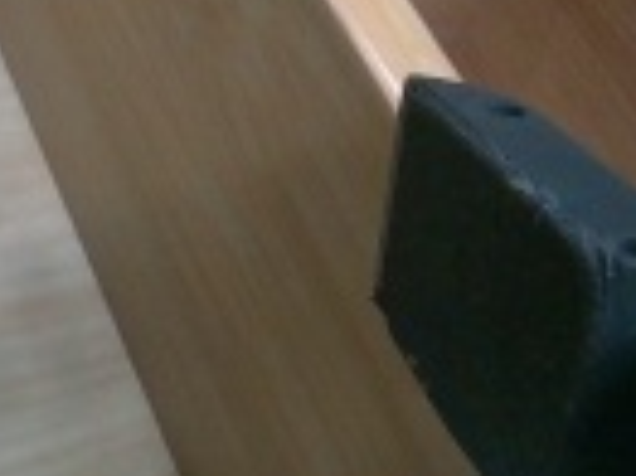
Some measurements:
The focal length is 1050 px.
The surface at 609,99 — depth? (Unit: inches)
Roughly 7.6 inches from the viewpoint.
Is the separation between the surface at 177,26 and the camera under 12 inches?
yes
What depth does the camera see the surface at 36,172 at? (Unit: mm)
Roughly 181 millimeters.
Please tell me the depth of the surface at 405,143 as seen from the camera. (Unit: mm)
Depth: 100 millimeters.
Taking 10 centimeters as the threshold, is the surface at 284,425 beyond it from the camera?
yes
